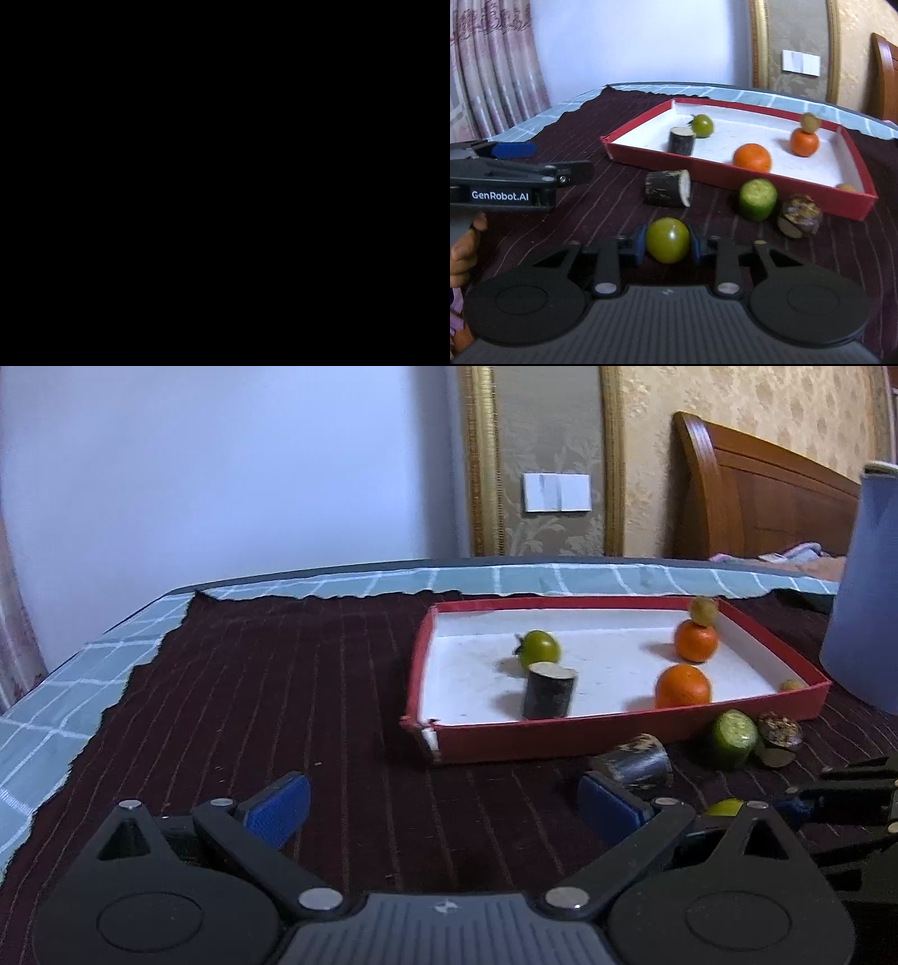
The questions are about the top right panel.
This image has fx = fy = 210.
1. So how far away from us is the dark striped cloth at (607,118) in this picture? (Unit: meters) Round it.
0.46m
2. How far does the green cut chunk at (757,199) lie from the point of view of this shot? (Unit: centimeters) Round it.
16cm
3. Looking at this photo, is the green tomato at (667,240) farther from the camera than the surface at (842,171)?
no
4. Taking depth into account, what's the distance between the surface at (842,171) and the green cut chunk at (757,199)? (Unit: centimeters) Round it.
16cm
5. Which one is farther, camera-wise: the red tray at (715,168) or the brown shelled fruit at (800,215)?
the red tray
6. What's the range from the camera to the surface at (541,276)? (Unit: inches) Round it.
2in
